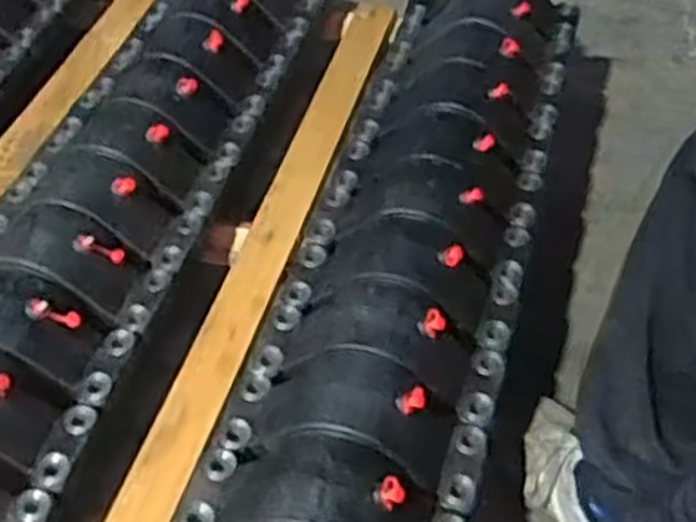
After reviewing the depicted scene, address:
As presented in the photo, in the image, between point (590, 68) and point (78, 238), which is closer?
point (78, 238)

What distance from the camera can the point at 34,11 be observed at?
4.070 ft

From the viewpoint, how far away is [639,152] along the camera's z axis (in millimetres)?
1197

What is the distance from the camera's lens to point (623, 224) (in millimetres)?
1130

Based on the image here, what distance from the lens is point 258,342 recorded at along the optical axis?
2.871ft

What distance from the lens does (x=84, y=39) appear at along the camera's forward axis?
1269 mm

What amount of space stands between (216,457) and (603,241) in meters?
0.581

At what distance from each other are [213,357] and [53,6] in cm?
61.8

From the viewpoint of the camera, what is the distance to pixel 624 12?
1352 mm

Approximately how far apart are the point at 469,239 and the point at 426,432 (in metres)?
0.222

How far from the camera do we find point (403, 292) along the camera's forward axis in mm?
826

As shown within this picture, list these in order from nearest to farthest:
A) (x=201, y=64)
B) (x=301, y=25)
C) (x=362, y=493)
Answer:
(x=362, y=493) < (x=201, y=64) < (x=301, y=25)

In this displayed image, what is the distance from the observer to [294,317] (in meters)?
0.880

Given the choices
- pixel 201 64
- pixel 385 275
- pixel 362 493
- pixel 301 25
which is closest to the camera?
pixel 362 493

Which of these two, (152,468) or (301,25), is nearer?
(152,468)

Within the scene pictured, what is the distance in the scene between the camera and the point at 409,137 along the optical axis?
0.964m

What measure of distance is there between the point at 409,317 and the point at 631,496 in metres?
0.243

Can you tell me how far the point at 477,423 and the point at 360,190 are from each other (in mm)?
300

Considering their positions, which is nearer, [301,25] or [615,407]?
[615,407]

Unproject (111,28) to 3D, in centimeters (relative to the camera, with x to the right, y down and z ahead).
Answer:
(-32.7, -32.2, 128.3)

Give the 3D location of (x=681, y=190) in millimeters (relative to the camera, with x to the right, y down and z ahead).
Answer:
(211, -44, 556)

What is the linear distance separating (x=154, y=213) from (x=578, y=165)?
0.566 meters

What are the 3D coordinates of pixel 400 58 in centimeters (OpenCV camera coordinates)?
(6.7, -25.7, 114.4)
